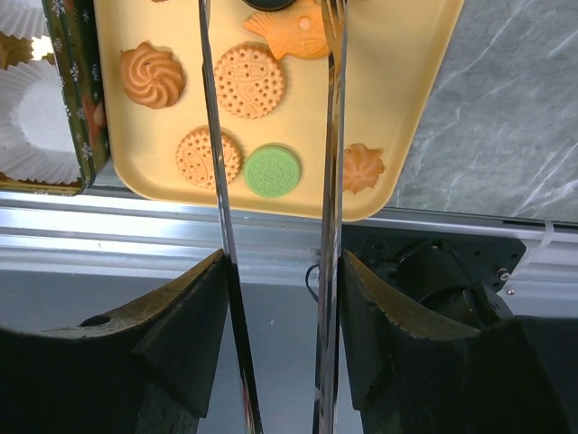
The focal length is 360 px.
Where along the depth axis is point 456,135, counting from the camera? 11.2 inches
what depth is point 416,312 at 3.3 inches
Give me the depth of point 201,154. 10.4 inches
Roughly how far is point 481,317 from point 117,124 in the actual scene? 11.2 inches
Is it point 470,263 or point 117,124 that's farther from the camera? point 470,263
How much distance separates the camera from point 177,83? 9.4 inches
